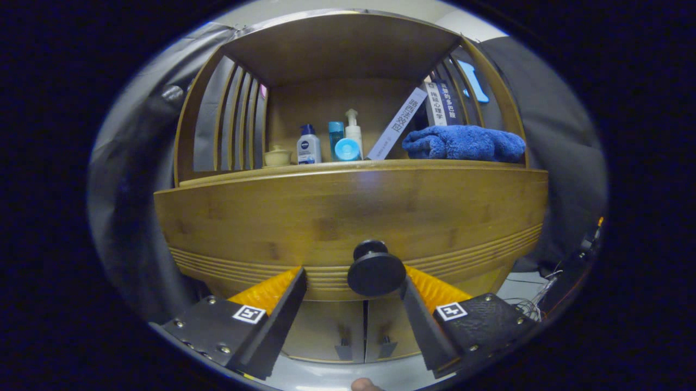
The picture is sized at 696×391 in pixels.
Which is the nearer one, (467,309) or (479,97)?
(467,309)

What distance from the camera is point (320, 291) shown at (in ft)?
0.475

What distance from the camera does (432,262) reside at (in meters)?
0.147

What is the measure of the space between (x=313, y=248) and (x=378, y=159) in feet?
0.941

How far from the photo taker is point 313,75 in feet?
1.393

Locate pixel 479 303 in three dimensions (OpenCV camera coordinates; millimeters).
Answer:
(68, 62, 60)

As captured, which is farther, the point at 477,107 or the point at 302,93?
the point at 302,93

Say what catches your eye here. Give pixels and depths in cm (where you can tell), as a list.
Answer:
- countertop (348, 167)
- small cup (278, 156): 42.9 cm
- folded blue towel (462, 143): 17.7 cm
- leaning book (398, 123): 34.8 cm

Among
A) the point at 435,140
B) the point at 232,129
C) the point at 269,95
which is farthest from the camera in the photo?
the point at 269,95

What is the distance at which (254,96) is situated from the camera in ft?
1.200

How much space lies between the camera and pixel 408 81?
1.535 ft

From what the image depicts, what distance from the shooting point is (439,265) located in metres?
0.148

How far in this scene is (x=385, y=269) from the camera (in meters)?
0.118

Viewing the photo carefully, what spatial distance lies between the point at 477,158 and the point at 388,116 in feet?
1.359

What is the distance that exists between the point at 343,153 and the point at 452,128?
0.150 metres

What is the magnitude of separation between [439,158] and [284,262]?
8.73 inches

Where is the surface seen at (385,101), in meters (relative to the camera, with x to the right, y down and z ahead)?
(0.113, -0.385, 0.491)

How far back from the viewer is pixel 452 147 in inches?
7.13
